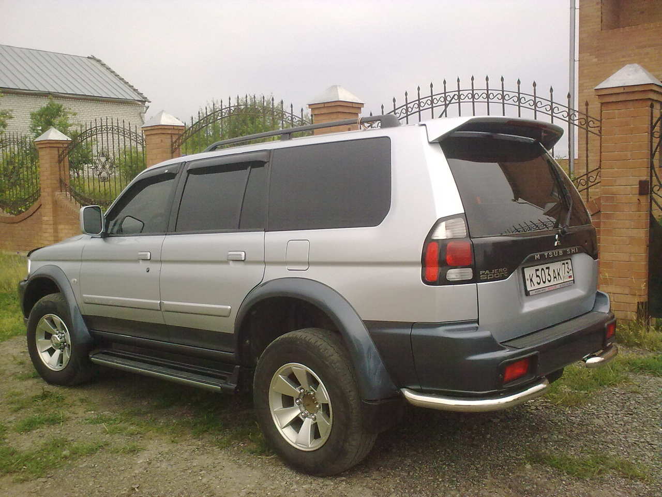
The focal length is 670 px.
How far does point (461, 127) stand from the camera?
3.38 m

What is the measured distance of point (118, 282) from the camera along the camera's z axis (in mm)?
4855

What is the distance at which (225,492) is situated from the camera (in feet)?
11.5

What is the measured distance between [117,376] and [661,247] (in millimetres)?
5255

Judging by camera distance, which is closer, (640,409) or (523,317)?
(523,317)

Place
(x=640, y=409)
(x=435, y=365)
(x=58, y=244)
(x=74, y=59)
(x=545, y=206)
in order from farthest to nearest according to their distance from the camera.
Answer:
(x=74, y=59), (x=58, y=244), (x=640, y=409), (x=545, y=206), (x=435, y=365)

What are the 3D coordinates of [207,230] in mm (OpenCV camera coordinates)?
(-797, -115, 4309)

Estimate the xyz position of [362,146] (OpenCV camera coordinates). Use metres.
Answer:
(0.17, -0.55, 3.60)

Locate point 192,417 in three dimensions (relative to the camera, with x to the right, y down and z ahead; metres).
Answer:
(-0.97, 1.18, 4.68)

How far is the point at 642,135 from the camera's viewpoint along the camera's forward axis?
645cm

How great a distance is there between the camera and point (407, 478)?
11.8 ft

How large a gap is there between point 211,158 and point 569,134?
4.97m

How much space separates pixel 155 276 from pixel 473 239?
91.2 inches

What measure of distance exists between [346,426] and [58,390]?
305 cm

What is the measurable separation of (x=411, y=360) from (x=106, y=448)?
6.91 feet

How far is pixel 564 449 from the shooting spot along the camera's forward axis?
391 centimetres

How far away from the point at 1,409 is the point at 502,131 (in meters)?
4.03

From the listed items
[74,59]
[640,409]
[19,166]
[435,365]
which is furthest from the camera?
[74,59]

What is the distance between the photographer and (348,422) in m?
3.38

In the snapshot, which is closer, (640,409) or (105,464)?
(105,464)

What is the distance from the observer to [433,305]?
315cm

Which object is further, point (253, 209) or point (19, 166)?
point (19, 166)

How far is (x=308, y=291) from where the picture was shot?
11.7ft
